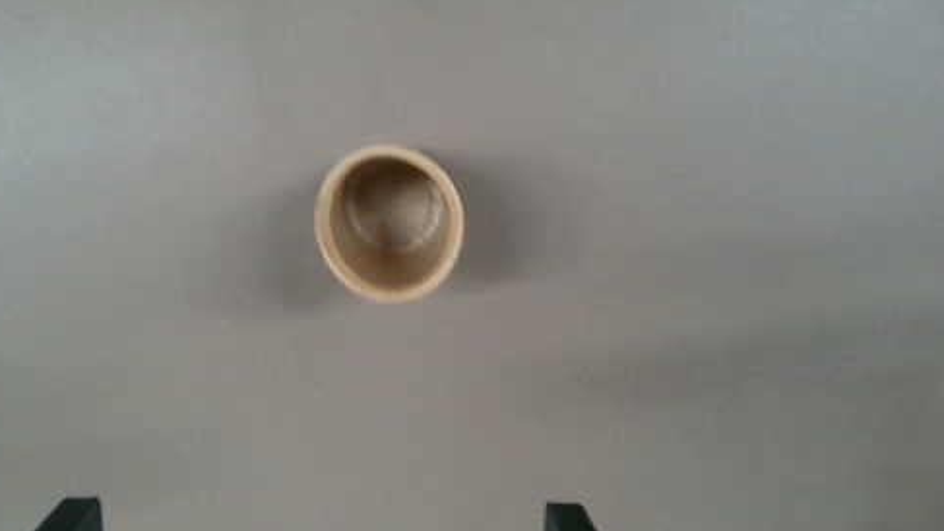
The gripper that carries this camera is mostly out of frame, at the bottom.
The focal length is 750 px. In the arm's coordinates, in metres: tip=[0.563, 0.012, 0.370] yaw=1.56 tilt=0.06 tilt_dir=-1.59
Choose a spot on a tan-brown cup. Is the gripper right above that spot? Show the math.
Tan-brown cup: pixel (390, 227)
Spot straight below the gripper: (385, 303)
Gap right in the image ≈ -0.001 m
Gap up in the image ≈ 0.031 m
Image right, in the arm's axes = (cos(yaw), sin(yaw)) = (cos(1.56), sin(1.56)) = (0.011, 1.000)
Image up, in the arm's axes = (-sin(yaw), cos(yaw)) = (-1.000, 0.011)
Move = gap right × image right + gap up × image up = -0.001 × (0.011, 1.000) + 0.031 × (-1.000, 0.011) = (-0.031, -0.001) m
Target = tip + move = (0.563, 0.012) + (-0.031, -0.001) = (0.532, 0.011) m
Distance to move = √((-0.031)² + (-0.001)²) = 0.031 m
Lined up (within 0.02 m)? 0.031 ≥ 0.02, so no
